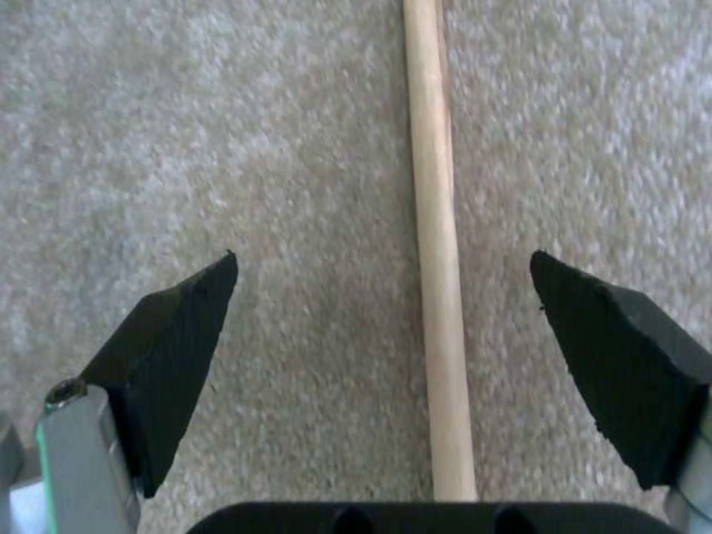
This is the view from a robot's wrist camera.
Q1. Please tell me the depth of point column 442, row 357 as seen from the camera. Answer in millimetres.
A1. around 125 mm

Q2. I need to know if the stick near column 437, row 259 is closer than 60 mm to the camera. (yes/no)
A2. no

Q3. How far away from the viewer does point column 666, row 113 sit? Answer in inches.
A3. around 5.7 in

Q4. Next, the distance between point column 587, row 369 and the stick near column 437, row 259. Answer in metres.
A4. around 0.054 m

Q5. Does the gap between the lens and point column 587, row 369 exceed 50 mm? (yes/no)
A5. yes

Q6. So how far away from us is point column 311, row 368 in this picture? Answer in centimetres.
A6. around 14.1 cm

